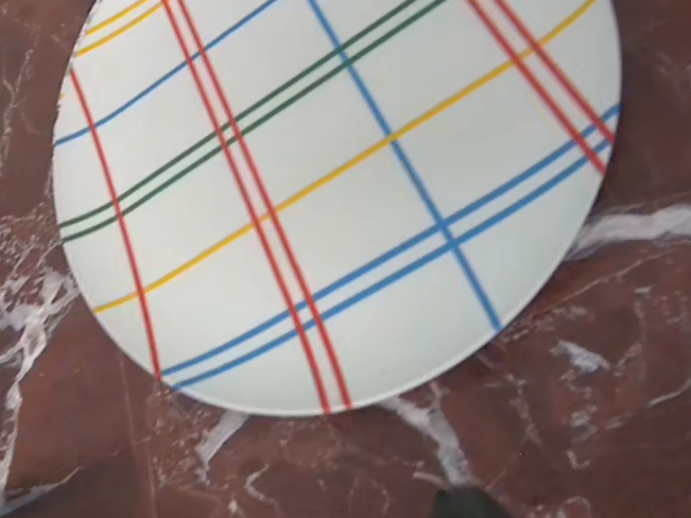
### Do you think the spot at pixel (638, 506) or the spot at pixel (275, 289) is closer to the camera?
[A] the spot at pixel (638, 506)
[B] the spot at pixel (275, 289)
A

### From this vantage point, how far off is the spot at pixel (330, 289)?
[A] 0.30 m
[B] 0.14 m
A

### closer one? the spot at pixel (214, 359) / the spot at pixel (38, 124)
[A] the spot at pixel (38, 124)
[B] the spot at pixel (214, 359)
B

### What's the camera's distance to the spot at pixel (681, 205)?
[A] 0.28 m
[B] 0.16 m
A

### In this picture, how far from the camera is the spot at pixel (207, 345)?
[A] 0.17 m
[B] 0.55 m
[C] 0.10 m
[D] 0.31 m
D

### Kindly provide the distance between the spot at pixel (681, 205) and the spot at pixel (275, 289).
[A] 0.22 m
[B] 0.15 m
B

